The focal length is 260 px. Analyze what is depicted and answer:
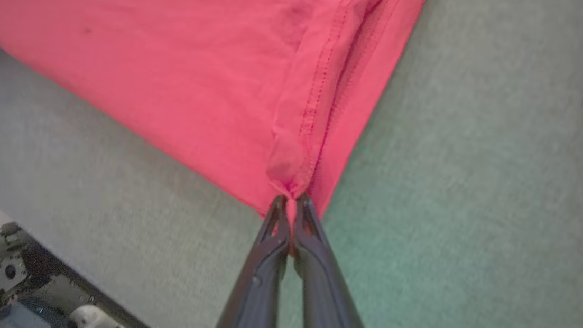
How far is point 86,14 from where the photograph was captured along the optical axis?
0.175 m

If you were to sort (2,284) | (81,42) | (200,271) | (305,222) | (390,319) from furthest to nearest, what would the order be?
(2,284) → (81,42) → (200,271) → (390,319) → (305,222)

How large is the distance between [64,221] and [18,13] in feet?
0.525

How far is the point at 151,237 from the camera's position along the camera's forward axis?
0.163 metres

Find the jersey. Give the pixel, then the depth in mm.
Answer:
(186, 54), 160 mm

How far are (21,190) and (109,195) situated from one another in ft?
0.308

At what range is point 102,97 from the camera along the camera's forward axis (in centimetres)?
17.0

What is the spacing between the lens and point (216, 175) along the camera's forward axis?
0.147 meters

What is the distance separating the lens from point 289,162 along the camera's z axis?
0.119m

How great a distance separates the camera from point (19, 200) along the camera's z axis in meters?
0.195

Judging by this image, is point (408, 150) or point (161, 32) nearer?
point (408, 150)

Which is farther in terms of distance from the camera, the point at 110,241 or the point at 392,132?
the point at 110,241

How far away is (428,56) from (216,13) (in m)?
0.120

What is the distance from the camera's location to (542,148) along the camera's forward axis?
12.4 cm

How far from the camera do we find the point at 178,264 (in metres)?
0.158

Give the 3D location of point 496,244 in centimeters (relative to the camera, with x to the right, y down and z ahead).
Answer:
(10.0, 3.9, 12.3)

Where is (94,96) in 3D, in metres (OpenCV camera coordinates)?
(-0.132, -0.045, 0.173)

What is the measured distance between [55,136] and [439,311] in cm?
26.9
